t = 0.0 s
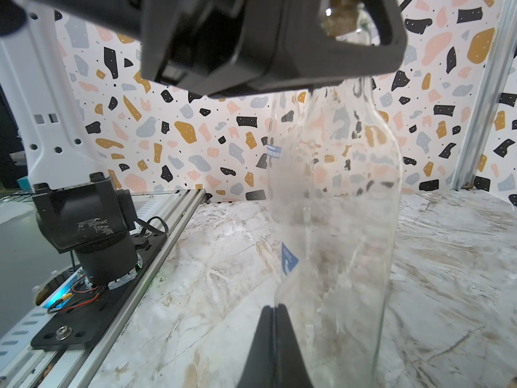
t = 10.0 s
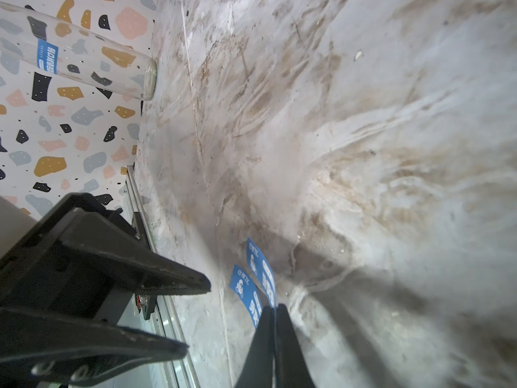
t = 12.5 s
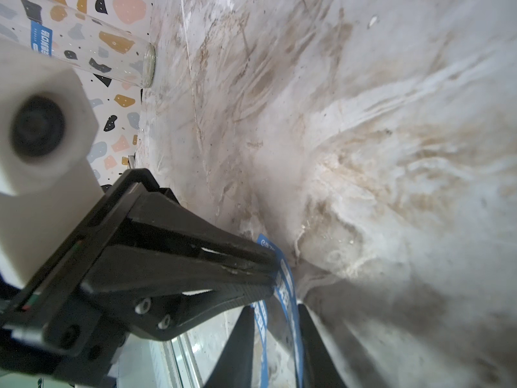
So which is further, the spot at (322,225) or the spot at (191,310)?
The spot at (191,310).
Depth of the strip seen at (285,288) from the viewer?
Roughly 0.114 metres.
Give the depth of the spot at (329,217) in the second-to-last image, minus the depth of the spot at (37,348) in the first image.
-0.152 metres.
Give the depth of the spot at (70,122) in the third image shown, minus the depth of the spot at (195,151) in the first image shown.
-0.516 metres.
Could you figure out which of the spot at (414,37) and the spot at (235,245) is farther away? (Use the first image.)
The spot at (414,37).
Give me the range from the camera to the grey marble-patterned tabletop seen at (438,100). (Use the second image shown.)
Roughly 0.070 metres.
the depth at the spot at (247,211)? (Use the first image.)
Roughly 0.500 metres.
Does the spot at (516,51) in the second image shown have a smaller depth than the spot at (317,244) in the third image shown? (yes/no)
Yes.
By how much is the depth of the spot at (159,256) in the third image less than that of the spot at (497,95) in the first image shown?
0.357 metres.
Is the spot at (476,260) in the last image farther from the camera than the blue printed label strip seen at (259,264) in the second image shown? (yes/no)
No.
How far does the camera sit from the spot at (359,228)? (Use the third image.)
Roughly 0.085 metres.
